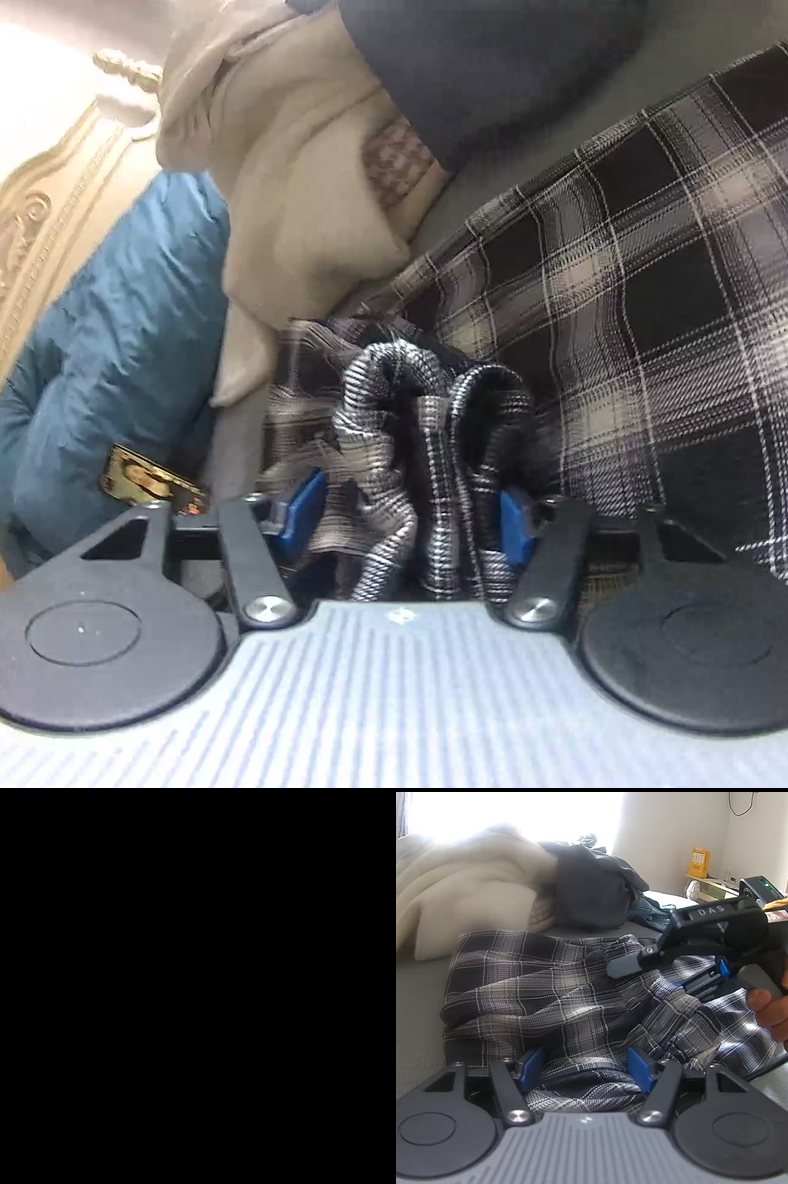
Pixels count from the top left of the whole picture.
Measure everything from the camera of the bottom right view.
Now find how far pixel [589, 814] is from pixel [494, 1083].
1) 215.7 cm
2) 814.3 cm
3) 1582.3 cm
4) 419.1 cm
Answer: 1)
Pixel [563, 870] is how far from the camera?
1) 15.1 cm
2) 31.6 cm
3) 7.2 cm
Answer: 2)
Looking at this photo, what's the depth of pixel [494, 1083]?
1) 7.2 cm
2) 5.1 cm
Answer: 1)
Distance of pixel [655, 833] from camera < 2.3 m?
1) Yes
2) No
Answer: 1)
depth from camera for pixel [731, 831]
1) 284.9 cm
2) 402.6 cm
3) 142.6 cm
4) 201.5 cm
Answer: 3)
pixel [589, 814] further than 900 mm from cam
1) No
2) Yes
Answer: 2)
